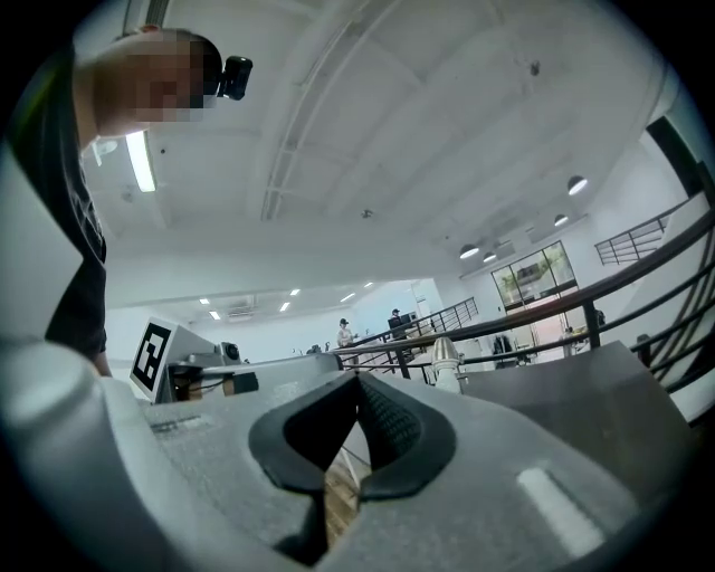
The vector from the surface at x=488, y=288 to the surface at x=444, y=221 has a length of 4245 mm.
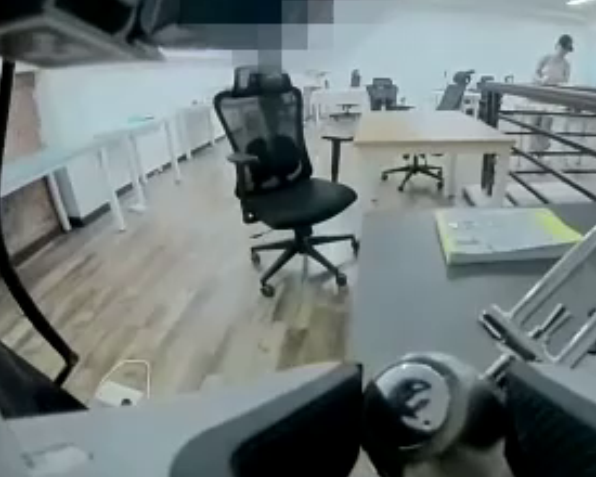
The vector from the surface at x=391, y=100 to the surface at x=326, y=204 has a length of 3706 mm.
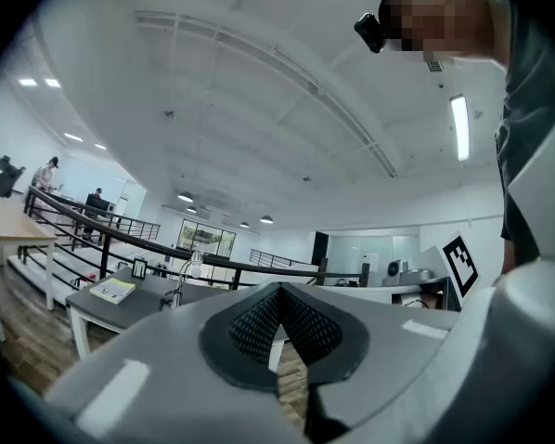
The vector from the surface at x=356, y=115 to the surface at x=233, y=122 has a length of 2514 mm.
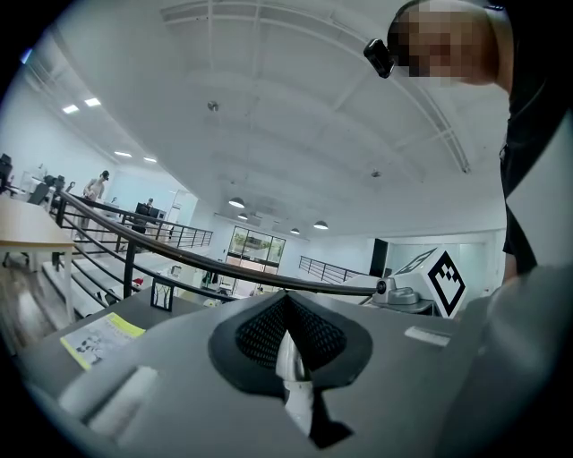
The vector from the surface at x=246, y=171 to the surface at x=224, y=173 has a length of 1162 mm.
